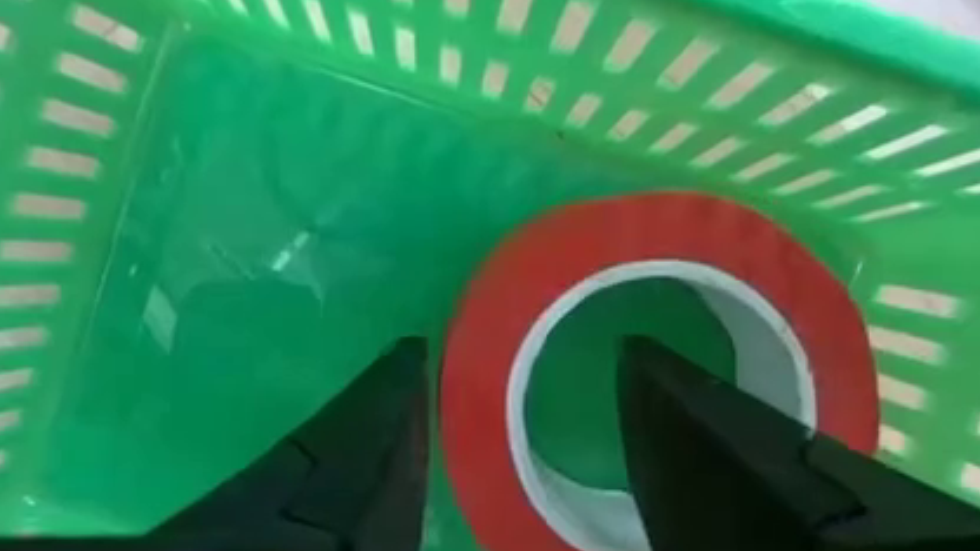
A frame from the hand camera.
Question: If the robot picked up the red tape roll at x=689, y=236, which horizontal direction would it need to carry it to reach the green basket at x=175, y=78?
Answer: left

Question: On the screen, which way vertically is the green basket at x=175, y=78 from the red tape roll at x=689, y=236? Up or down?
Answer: up

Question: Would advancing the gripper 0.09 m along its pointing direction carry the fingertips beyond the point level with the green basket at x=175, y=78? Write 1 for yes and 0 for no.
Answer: 1

